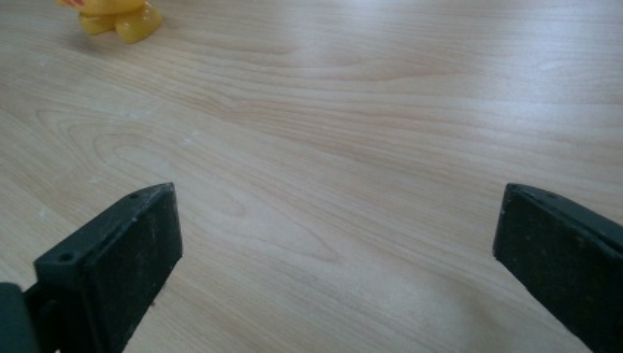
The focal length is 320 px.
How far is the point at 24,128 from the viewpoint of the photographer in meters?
0.223

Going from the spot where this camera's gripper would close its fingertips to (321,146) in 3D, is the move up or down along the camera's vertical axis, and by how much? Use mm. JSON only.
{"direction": "up", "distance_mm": 22}

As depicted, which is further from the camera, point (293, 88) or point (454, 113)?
point (293, 88)

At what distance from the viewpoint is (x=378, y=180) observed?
14.4 cm

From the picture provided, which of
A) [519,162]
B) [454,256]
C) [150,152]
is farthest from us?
[150,152]

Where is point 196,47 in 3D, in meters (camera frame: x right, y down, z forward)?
(-0.093, -0.104, 0.258)

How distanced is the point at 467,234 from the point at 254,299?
84mm

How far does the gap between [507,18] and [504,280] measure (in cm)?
18.4

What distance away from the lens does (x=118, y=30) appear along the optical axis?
276mm

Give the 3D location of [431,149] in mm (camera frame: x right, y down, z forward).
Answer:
(57, -13, 151)

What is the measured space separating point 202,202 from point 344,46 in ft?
0.473

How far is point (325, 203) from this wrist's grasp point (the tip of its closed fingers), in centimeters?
2.9

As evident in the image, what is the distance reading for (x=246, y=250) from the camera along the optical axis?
0.133 metres

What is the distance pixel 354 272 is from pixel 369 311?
0.014 meters

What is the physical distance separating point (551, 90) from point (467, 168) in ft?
0.232

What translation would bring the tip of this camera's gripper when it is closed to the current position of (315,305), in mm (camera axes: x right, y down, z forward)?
(-7, 40, 2)

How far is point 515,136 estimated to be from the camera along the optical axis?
14.7 cm

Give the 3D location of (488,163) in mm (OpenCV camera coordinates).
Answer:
(78, -5, 140)

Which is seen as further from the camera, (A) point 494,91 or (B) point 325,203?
(A) point 494,91

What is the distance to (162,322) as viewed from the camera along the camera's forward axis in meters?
0.119

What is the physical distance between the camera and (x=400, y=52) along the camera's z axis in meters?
0.205

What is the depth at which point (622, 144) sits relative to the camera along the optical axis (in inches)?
5.32

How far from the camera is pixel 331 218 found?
13.6cm

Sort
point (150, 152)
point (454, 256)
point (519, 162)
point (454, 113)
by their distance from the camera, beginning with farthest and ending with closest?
point (150, 152) → point (454, 113) → point (519, 162) → point (454, 256)

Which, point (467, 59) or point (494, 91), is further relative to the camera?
point (467, 59)

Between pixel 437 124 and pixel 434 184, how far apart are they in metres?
0.038

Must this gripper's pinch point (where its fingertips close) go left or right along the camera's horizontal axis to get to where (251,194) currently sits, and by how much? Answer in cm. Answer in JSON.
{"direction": "left", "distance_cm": 3.7}
